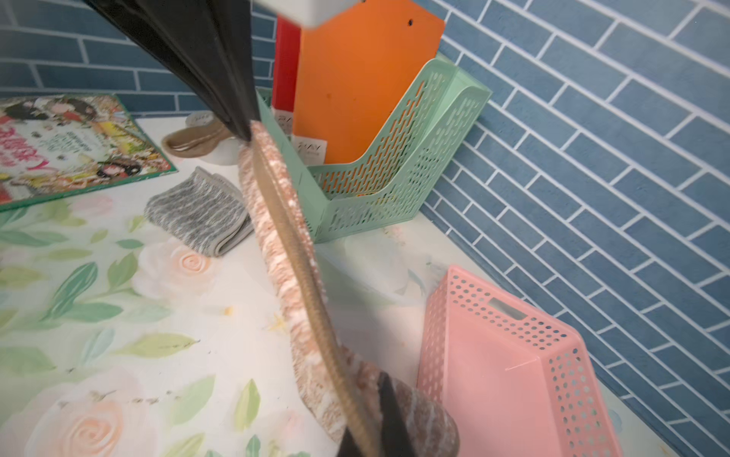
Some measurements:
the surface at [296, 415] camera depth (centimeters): 28
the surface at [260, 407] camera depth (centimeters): 27
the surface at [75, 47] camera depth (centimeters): 40
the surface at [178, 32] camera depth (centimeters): 9
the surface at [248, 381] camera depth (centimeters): 28
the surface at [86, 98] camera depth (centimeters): 42
